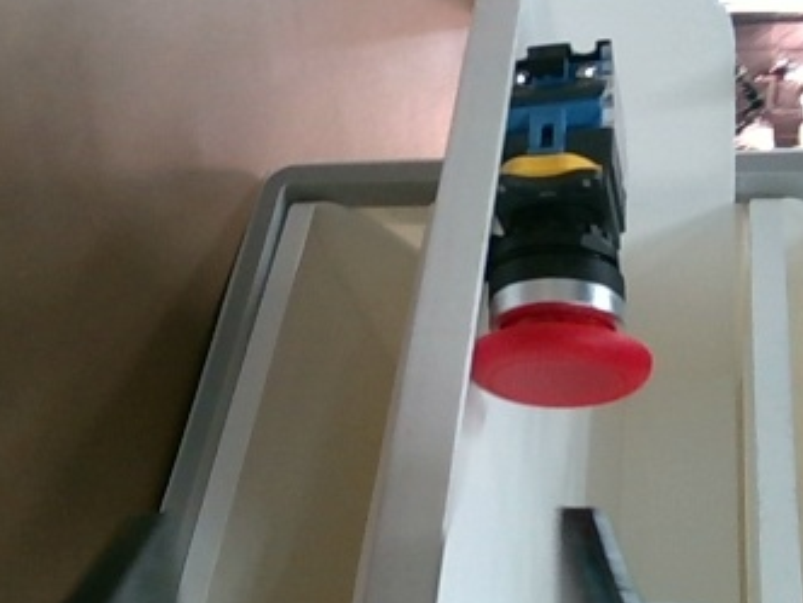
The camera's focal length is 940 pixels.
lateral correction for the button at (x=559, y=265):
right
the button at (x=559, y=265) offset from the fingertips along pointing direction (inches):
1.9
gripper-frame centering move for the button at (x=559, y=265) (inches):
right by 1.6, up by 1.7
